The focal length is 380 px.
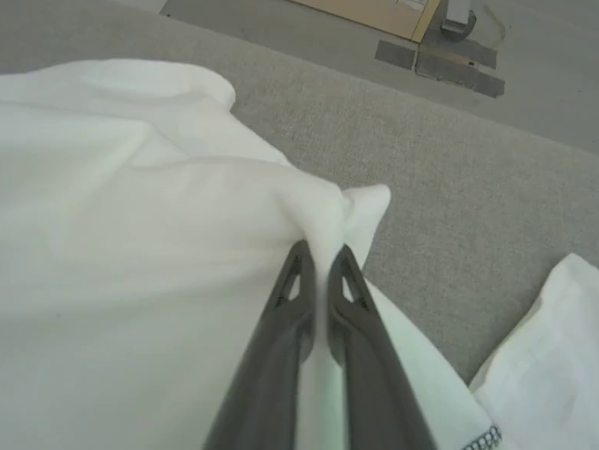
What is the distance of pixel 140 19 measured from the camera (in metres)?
0.214

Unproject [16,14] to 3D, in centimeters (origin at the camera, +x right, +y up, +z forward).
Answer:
(-15.8, 11.7, 20.2)

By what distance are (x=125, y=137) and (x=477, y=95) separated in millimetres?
694

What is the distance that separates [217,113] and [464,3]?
67.5 centimetres

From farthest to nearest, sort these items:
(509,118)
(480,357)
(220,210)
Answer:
1. (509,118)
2. (480,357)
3. (220,210)

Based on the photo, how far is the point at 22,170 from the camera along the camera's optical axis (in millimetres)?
141

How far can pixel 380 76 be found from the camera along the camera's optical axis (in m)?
0.675

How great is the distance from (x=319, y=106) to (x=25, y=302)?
15.8cm

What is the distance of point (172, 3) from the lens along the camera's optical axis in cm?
69.9

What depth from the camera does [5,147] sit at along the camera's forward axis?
13.8 cm

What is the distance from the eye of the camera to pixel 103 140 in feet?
0.473

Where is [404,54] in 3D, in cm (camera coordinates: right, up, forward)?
(20.0, 32.2, 69.5)

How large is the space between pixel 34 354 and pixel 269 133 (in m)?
0.135

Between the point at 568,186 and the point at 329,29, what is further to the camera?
the point at 329,29

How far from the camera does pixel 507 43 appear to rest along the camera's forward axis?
72.6cm

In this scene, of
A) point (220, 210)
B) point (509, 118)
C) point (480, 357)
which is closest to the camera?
point (220, 210)

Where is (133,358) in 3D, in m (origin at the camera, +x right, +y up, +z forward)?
(-0.059, -0.047, 0.134)

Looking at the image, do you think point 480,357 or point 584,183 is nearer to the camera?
point 480,357

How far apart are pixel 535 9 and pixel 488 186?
804mm

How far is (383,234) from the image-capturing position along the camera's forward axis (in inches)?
6.80

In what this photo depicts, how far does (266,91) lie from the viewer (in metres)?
0.200

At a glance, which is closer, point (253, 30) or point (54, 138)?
point (54, 138)

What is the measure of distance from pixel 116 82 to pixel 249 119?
67 mm
